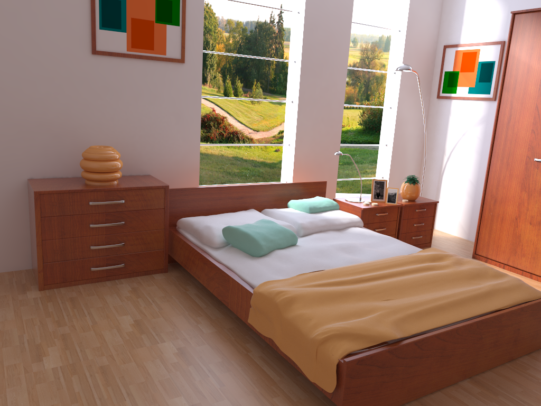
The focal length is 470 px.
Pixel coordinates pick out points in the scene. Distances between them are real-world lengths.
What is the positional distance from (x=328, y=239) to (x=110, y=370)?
1675 mm

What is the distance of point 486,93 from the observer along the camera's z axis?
14.1 feet

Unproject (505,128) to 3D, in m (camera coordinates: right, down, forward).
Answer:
(1.85, -0.59, 3.70)

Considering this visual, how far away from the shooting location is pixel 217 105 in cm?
587

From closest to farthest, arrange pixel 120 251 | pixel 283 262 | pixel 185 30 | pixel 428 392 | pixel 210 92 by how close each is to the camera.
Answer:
pixel 428 392
pixel 283 262
pixel 120 251
pixel 185 30
pixel 210 92

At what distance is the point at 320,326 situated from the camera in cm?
196

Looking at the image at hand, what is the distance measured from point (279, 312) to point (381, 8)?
210 inches

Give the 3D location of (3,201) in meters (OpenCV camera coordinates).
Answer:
(-1.71, -0.01, 3.01)

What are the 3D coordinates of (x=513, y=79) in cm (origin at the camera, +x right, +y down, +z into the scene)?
(188, -95, 362)

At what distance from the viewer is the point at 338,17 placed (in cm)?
404

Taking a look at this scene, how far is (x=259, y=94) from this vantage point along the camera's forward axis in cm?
606

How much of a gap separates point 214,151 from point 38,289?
3422 mm

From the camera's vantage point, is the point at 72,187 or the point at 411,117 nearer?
the point at 72,187

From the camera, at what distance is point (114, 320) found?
255 cm

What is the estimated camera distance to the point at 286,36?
6.01 metres

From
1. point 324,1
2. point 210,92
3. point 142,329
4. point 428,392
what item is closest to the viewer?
point 428,392

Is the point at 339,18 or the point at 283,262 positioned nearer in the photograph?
the point at 283,262

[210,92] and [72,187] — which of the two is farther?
[210,92]

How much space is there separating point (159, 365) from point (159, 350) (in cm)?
12

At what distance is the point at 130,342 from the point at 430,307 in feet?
4.81

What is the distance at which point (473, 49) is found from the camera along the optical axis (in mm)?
4393

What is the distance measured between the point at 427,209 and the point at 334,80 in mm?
1415

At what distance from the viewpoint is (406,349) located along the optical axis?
191 centimetres
